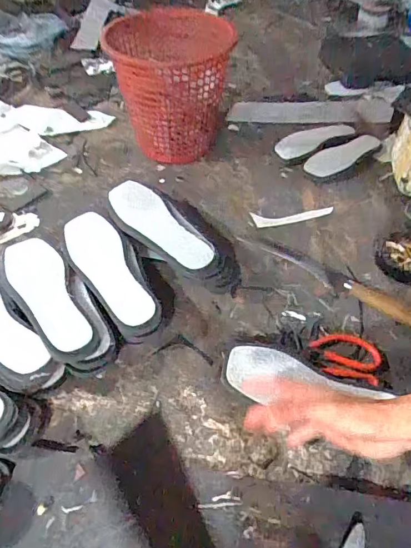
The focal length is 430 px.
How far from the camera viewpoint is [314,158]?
91.7 cm

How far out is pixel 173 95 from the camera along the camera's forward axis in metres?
0.822

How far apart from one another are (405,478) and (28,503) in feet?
1.478

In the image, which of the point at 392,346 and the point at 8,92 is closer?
the point at 392,346

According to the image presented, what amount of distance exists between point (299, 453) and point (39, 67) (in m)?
1.281

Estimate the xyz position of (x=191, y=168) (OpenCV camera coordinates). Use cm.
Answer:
(-3.1, -23.0, 93.2)

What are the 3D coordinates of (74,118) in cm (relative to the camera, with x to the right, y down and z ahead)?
(-33.0, -38.9, 107.1)

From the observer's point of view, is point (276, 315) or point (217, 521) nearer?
point (217, 521)

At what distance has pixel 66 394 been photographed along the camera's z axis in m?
0.588

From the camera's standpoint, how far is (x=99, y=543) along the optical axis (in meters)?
0.467

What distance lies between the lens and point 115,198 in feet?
2.356

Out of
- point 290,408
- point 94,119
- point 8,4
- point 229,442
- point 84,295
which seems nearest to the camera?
point 290,408

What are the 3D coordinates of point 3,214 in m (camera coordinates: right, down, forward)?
(-0.386, -0.114, 0.816)

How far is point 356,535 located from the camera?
46.5cm

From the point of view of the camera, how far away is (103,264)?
2.336 feet

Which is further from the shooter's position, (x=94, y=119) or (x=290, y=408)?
(x=94, y=119)

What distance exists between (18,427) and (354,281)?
0.540 metres

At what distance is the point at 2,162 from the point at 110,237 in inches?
16.61

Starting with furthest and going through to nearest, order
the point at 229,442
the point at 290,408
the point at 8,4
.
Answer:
1. the point at 8,4
2. the point at 229,442
3. the point at 290,408

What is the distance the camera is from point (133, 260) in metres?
0.688

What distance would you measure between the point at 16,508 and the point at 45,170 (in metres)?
0.678

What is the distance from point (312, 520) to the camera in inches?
18.91

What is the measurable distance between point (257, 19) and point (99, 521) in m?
1.369
